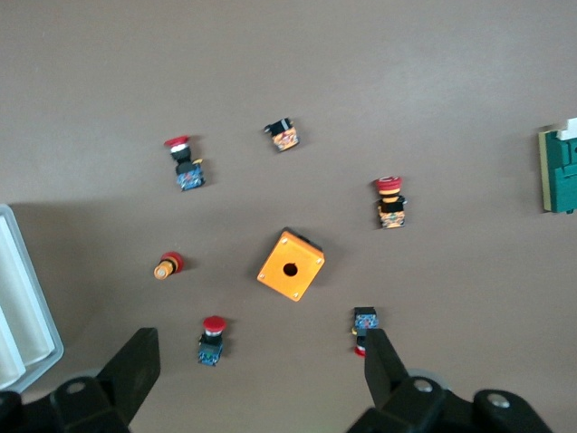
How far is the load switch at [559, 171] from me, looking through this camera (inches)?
Around 19.5in
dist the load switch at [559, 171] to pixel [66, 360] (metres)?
Around 0.874m
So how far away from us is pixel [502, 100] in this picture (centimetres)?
Around 50.8cm
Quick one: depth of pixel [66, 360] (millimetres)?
Around 641mm
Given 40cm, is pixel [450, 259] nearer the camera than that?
No
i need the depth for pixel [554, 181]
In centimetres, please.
Around 50.3cm
